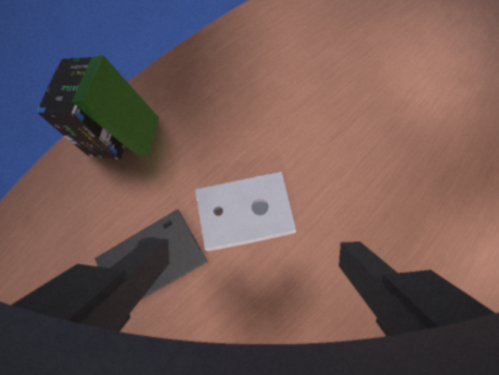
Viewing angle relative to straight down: 18°
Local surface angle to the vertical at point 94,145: 0°
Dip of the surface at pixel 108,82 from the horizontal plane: 79°
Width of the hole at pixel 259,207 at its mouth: 1.7 centimeters
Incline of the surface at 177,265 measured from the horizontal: 0°
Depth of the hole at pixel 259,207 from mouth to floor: 1.1 centimeters
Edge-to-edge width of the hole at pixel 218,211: 1.0 centimeters
